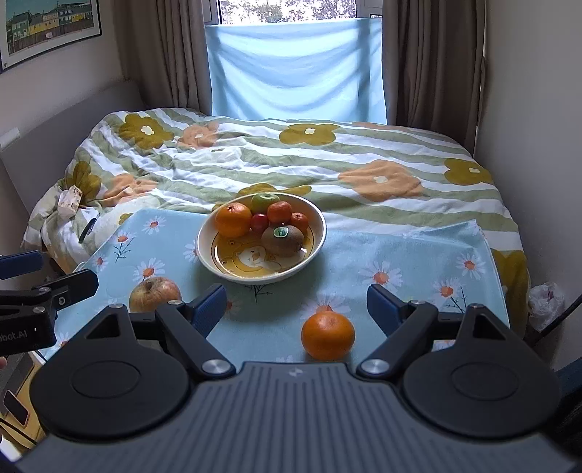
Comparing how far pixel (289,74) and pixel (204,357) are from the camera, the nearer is pixel (204,357).
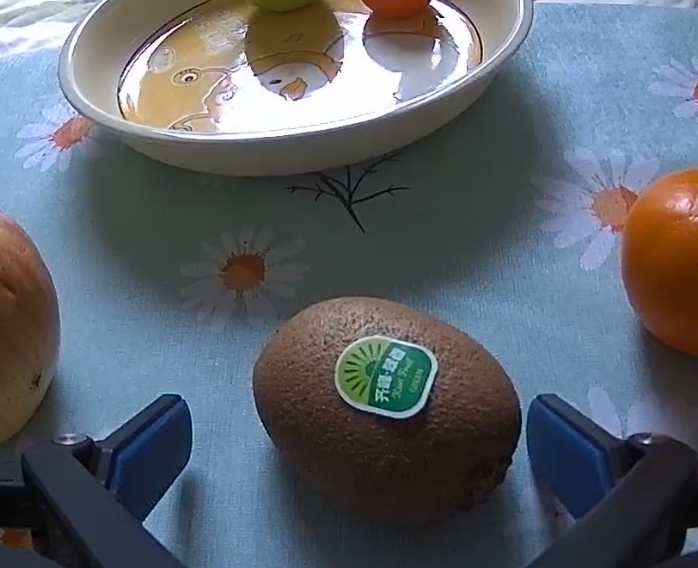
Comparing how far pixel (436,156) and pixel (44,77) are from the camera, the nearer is pixel (436,156).
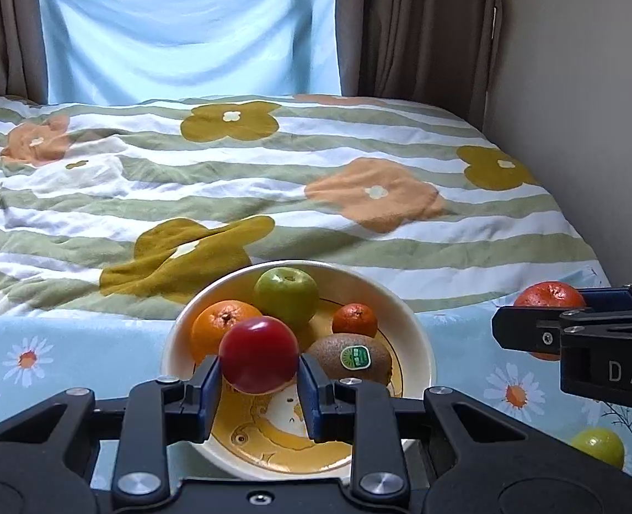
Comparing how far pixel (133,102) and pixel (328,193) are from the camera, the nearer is pixel (328,193).
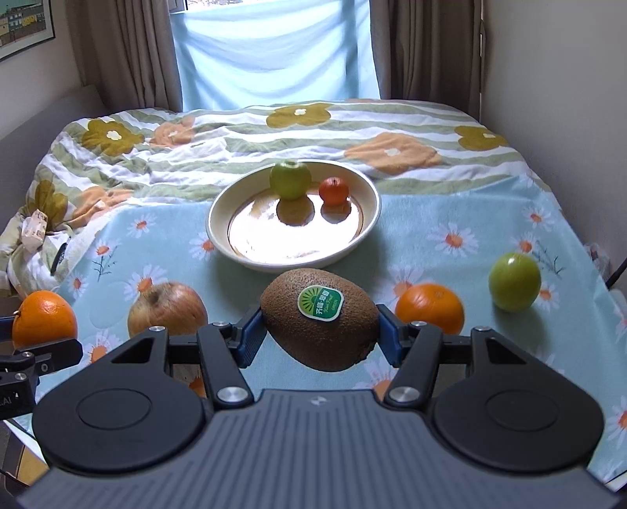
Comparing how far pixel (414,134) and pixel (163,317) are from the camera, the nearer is pixel (163,317).
